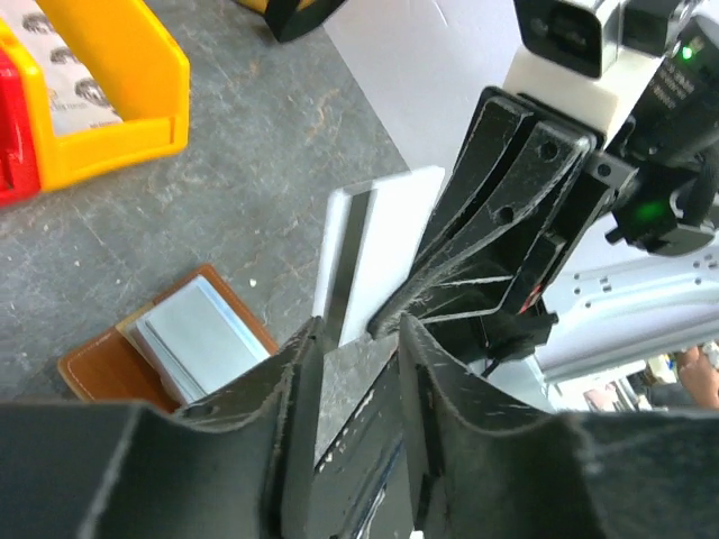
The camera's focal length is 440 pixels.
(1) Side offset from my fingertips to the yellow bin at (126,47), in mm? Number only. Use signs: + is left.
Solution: 170
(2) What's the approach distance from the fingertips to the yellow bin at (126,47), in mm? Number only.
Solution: 245
